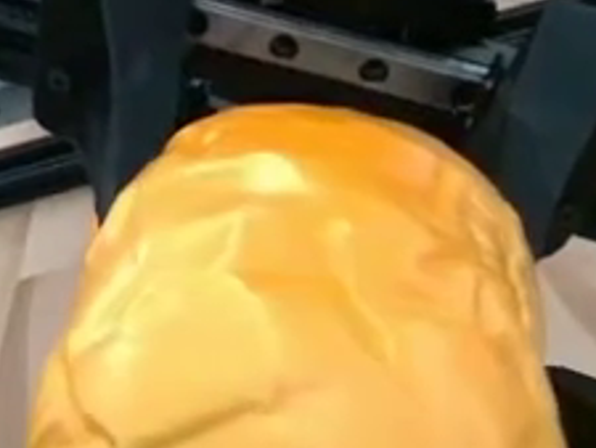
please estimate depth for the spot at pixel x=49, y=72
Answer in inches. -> 7.2in
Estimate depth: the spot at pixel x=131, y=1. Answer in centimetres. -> 16.0cm
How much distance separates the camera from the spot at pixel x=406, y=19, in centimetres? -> 19.2cm
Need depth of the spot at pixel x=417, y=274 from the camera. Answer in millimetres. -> 87mm
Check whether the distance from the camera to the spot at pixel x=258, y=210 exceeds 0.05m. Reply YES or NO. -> YES
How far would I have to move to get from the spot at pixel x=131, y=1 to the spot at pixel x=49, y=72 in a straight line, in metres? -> 0.034m
